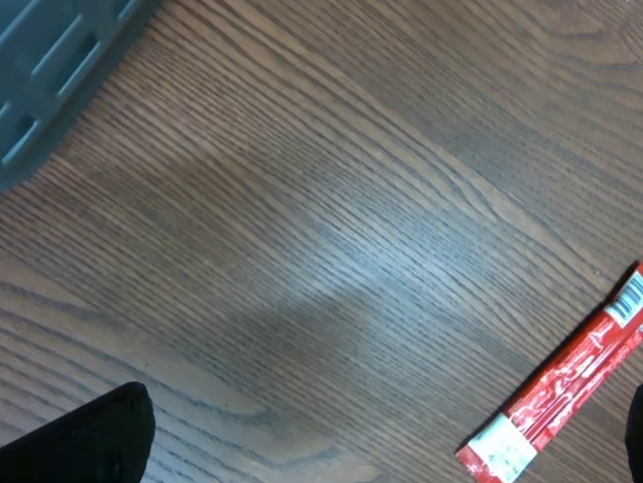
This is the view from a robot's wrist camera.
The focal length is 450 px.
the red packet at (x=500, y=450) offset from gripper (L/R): 6.2 centimeters to the right
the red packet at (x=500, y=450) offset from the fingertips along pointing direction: 9.6 centimeters
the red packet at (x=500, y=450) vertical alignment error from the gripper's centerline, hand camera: 12.7 centimeters down
